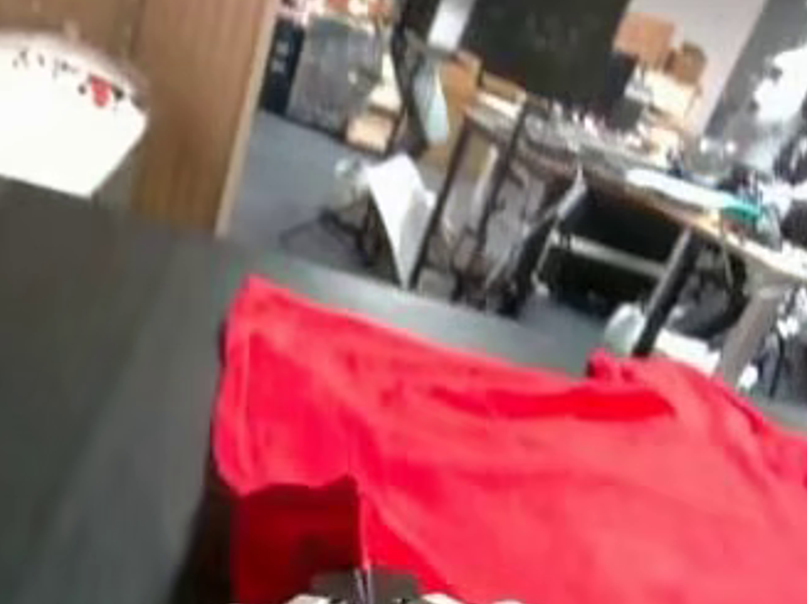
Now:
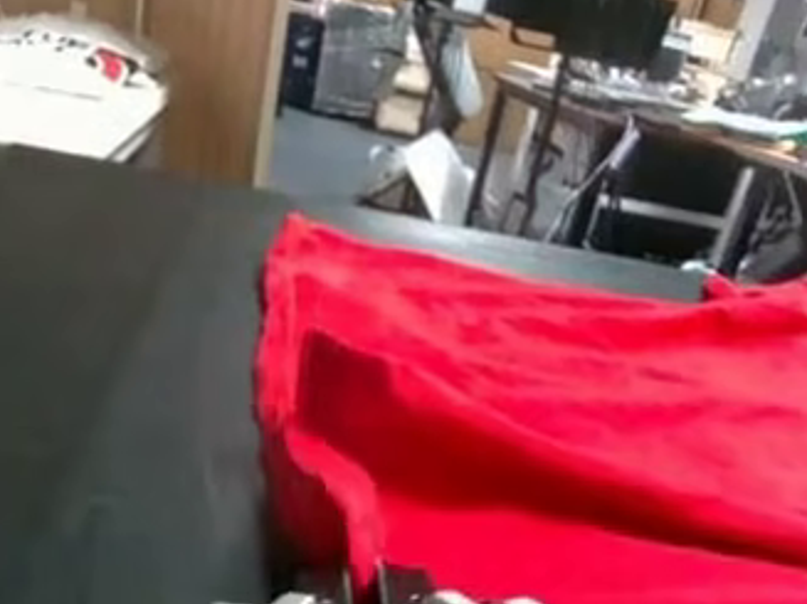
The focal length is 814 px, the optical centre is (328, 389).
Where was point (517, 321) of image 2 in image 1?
[425, 388]
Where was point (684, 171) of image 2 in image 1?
[633, 217]
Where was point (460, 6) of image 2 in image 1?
[435, 40]
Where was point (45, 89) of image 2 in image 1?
[38, 114]
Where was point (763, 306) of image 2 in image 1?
[630, 386]
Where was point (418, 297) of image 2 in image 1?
[349, 360]
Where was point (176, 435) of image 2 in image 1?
[143, 467]
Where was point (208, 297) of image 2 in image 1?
[174, 347]
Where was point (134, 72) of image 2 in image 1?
[120, 100]
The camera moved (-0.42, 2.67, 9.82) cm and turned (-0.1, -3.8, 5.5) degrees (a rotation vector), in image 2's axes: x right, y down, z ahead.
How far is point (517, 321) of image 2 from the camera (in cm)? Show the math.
Same point in image 1: (425, 388)
Lens distortion: small
Corrected for the turn = (425, 388) rotated by (0.1, 3.8, -5.5) degrees = (480, 375)
Disparity in y = 375 - 321 = 54 px
Pixels from centre = 375 - 389 = -14 px
Depth = (focal length * move down - pixels from centre * move ahead) / disparity = (814 * 2.67 - (-14) * 9.82) / 54 = (2173.38 - (-137.48)) / 54 = 2310.86 / 54 = 42.8 cm
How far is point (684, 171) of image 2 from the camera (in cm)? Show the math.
Same point in image 1: (633, 217)
Lens distortion: small
Corrected for the turn = (633, 217) rotated by (0.1, 3.8, -5.5) degrees = (678, 179)
Disparity in y = 179 - 171 = 8 px, too small to triangulate
Depth ~ 386.7 cm
